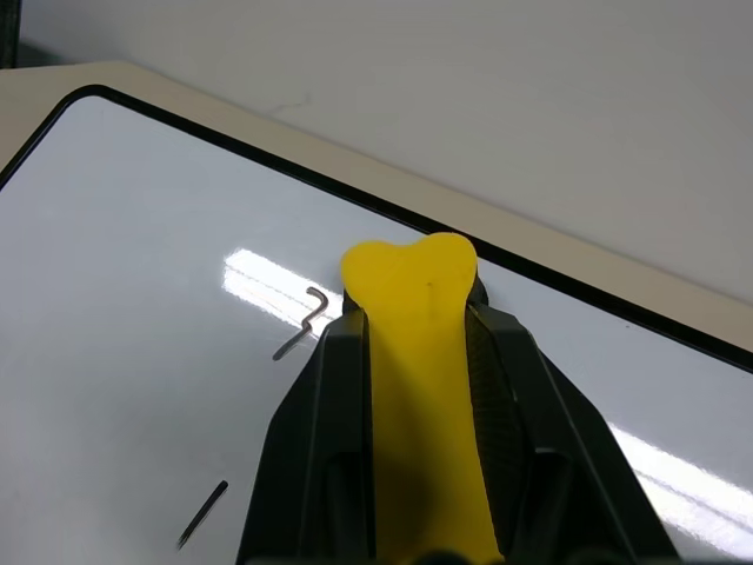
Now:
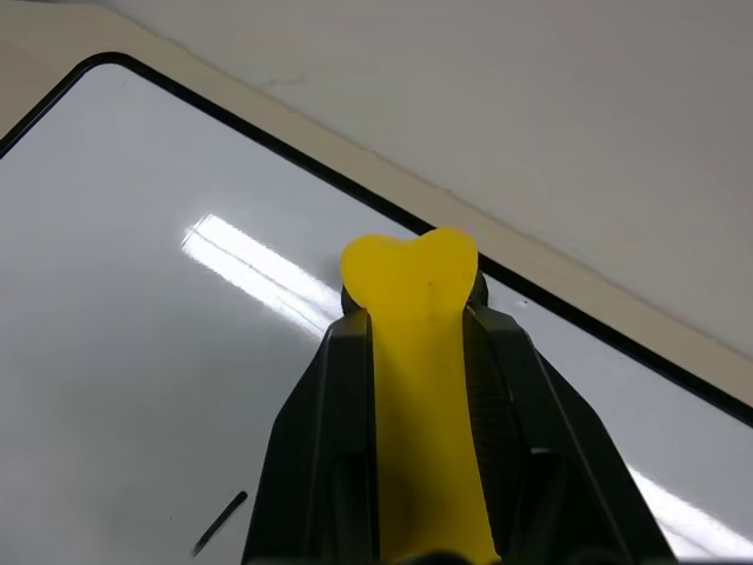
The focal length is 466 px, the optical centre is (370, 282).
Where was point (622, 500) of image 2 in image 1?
on the gripper
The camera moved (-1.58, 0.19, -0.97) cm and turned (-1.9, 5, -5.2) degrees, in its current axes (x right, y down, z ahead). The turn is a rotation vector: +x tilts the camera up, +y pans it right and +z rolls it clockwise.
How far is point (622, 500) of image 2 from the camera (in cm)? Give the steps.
In image 1: it moves with the camera, so can't triangulate
Estimated depth ≈ 5.8 cm
